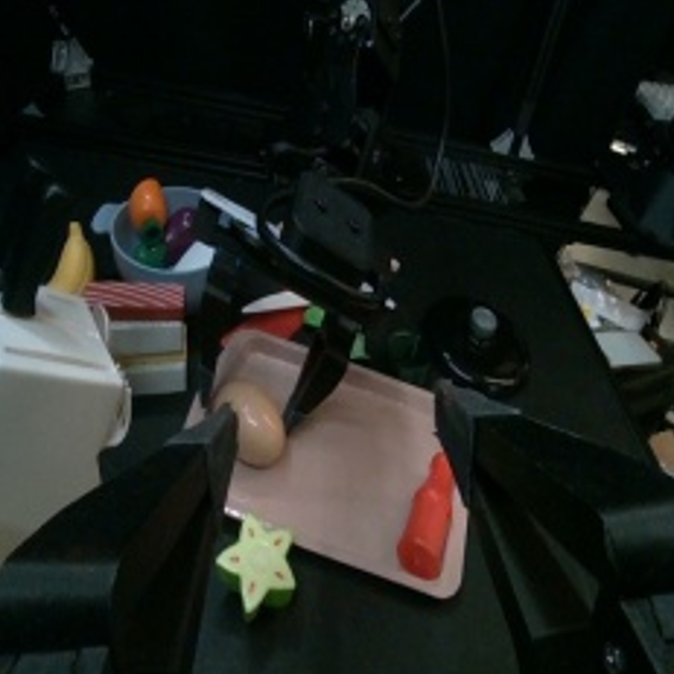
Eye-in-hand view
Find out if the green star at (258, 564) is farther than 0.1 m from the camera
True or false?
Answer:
True.
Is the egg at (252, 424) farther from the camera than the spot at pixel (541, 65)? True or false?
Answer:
False.
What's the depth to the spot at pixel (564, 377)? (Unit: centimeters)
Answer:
I'd estimate 47.2 cm.
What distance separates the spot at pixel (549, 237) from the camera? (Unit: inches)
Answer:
25.5 in from the camera.
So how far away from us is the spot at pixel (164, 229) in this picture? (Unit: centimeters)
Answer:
It's roughly 44.6 cm from the lens.
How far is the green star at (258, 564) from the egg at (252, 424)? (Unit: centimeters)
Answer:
8.2 cm
